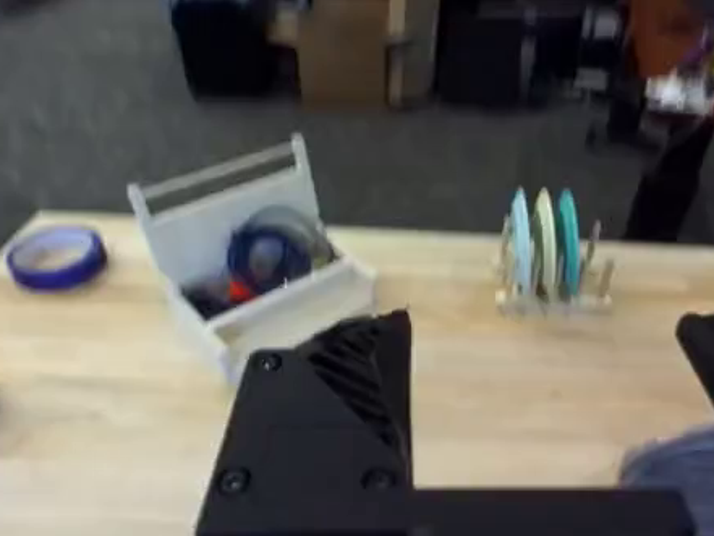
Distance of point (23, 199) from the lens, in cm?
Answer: 251.9 centimetres
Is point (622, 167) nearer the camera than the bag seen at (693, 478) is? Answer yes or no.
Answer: No
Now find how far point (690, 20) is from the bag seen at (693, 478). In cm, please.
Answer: 189.3 centimetres
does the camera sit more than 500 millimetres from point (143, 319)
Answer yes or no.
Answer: Yes
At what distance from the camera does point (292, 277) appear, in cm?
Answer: 64.7 centimetres
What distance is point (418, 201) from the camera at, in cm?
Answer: 246.1 centimetres
